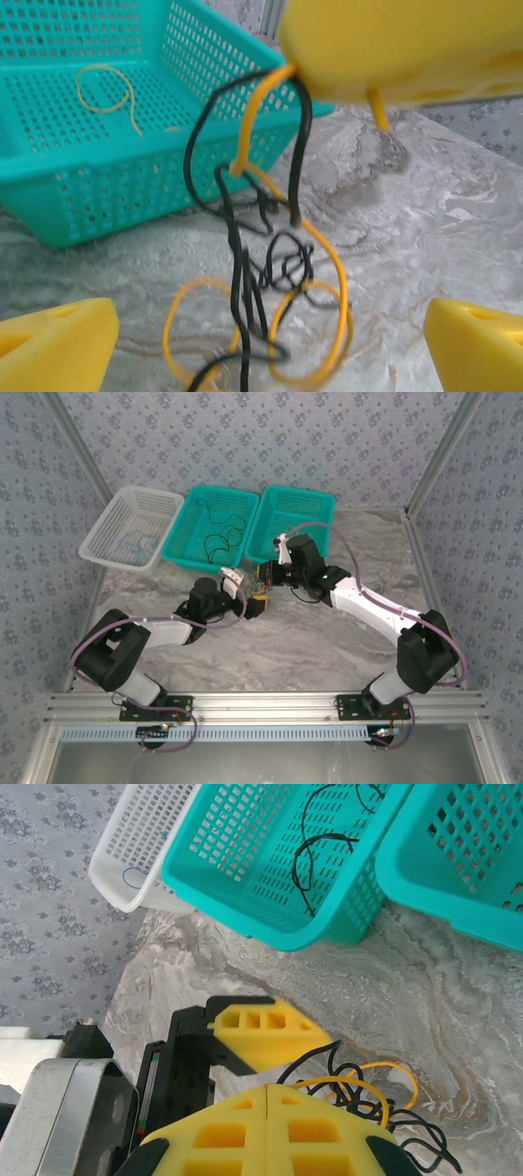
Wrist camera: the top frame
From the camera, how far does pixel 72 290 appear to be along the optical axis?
208 mm

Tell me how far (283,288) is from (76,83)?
1.108 ft

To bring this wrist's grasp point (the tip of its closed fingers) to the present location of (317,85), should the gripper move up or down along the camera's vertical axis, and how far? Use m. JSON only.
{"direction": "up", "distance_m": 0.053}

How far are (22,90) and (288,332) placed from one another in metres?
0.375

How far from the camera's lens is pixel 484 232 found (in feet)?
1.166

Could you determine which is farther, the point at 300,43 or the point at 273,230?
the point at 273,230

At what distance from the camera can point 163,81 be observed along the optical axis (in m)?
0.432

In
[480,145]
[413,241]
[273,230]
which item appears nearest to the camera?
[273,230]

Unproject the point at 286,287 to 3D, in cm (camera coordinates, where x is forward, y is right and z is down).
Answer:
(24.7, 1.6, 7.0)

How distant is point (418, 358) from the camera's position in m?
0.229

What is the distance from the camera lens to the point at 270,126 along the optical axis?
21.1cm

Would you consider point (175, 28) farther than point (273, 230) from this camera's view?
Yes

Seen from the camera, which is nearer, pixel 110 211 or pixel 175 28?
pixel 110 211

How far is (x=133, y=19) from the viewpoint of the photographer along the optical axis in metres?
0.424

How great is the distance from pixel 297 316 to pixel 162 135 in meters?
0.154

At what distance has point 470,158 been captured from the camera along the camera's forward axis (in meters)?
0.480

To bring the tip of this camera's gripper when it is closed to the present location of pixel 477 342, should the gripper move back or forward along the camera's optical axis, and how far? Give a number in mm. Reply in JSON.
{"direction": "back", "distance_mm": 21}

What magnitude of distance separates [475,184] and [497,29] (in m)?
0.469

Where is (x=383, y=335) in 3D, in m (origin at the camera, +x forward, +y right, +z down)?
(0.236, 0.088, 0.103)

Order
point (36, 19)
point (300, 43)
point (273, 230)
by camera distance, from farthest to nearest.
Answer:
point (36, 19)
point (273, 230)
point (300, 43)

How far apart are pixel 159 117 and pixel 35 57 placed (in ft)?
0.558

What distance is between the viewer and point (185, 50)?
40.3 centimetres

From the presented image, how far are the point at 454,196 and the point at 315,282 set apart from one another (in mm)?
250

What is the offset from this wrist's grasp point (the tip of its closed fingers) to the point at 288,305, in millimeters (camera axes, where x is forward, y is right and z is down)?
(142, 15, 45)

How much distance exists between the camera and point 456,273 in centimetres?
29.9

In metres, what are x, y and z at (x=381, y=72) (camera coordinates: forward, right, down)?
(0.045, 0.016, -0.018)

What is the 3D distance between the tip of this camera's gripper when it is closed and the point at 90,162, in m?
0.113
